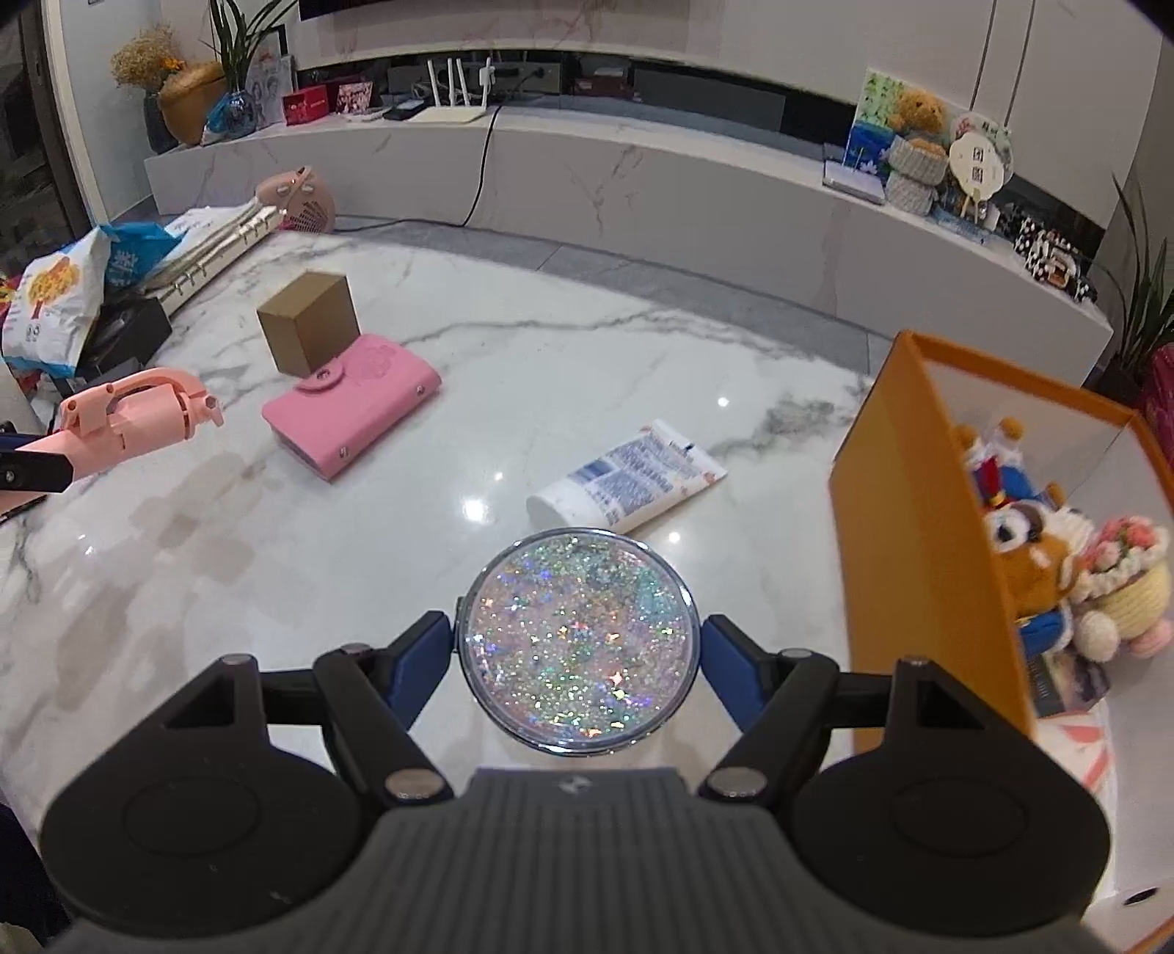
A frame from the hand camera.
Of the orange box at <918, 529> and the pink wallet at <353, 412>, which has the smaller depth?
the orange box
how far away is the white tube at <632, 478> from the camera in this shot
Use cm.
roughly 28.4 cm
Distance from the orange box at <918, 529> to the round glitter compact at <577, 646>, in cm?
roughly 15.9 cm
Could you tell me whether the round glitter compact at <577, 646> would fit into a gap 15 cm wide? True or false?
true
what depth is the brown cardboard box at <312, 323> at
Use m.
roughly 0.329 m
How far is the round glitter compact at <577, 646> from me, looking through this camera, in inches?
roughly 5.1 in
